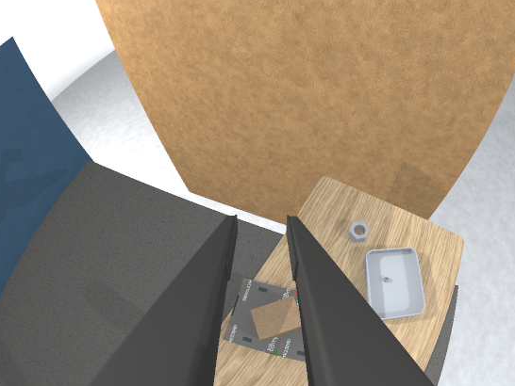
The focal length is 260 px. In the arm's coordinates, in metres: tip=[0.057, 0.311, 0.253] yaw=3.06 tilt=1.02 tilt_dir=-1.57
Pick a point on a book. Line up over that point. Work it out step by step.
Book: at (245, 327)
Spot straight below the gripper: (284, 305)
Error right in the image ≈ -0.072 m
Error up in the image ≈ -0.031 m
Image right, in the arm's axes = (cos(yaw), sin(yaw)) = (cos(3.06), sin(3.06)) = (-0.997, 0.082)
Image up, in the arm's axes = (-sin(yaw), cos(yaw)) = (-0.082, -0.997)
Move = error right × image right + error up × image up = -0.072 × (-0.997, 0.082) + (-0.031) × (-0.082, -0.997) = (0.074, 0.025) m
Target = tip + move = (0.057, 0.311) + (0.074, 0.025) = (0.131, 0.336) m
Distance to move = √(0.074² + 0.025²) = 0.078 m
Lined up before moving (within 0.02 m)? 0.078 ≥ 0.02, so no
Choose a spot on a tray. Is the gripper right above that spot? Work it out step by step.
Tray: at (399, 285)
Spot straight below the gripper: (284, 305)
Error right in the image ≈ 0.227 m
Error up in the image ≈ 0.028 m
Image right, in the arm's axes = (cos(yaw), sin(yaw)) = (cos(3.06), sin(3.06)) = (-0.997, 0.082)
Image up, in the arm's axes = (-sin(yaw), cos(yaw)) = (-0.082, -0.997)
Move = error right × image right + error up × image up = 0.227 × (-0.997, 0.082) + 0.028 × (-0.082, -0.997) = (-0.229, -0.009) m
Target = tip + move = (0.057, 0.311) + (-0.229, -0.009) = (-0.172, 0.302) m
Distance to move = √((-0.229)² + (-0.009)²) = 0.229 m
Lined up (within 0.02 m)? 0.229 ≥ 0.02, so no
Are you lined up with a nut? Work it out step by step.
Nut: at (360, 227)
Spot straight below the gripper: (284, 305)
Error right in the image ≈ 0.164 m
Error up in the image ≈ 0.164 m
Image right, in the arm's axes = (cos(yaw), sin(yaw)) = (cos(3.06), sin(3.06)) = (-0.997, 0.082)
Image up, in the arm's axes = (-sin(yaw), cos(yaw)) = (-0.082, -0.997)
Move = error right × image right + error up × image up = 0.164 × (-0.997, 0.082) + 0.164 × (-0.082, -0.997) = (-0.177, -0.150) m
Target = tip + move = (0.057, 0.311) + (-0.177, -0.150) = (-0.120, 0.161) m
Distance to move = √((-0.177)² + (-0.150)²) = 0.232 m
Lined up (within 0.02 m)? 0.232 ≥ 0.02, so no
